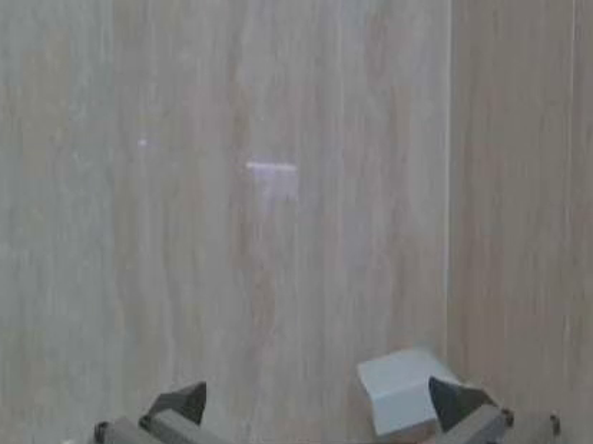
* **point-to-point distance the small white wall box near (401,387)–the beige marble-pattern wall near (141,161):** 39.1 centimetres
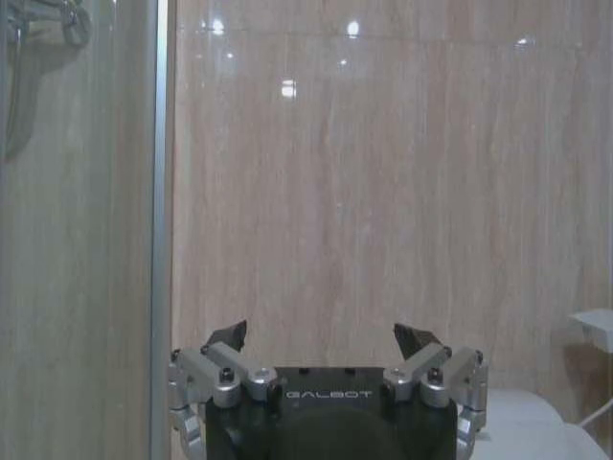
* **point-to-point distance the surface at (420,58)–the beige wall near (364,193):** 28.6 centimetres
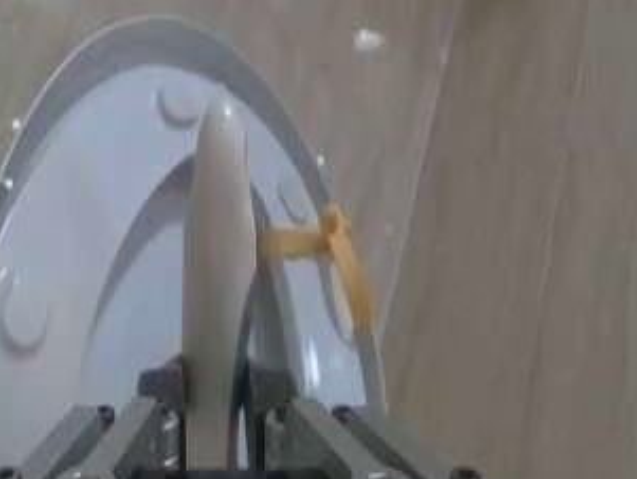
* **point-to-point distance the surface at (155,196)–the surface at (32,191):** 10.7 centimetres
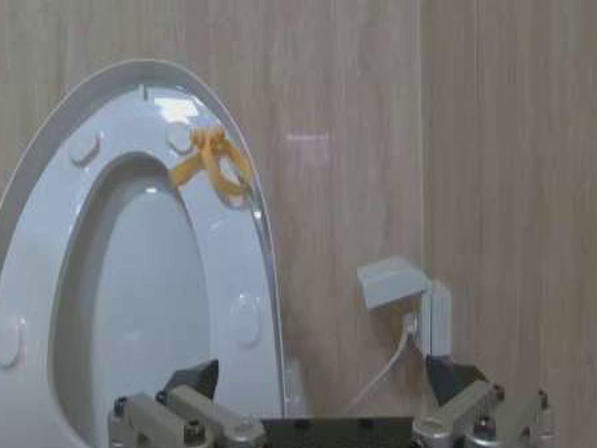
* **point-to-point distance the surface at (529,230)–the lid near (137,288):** 49.2 centimetres
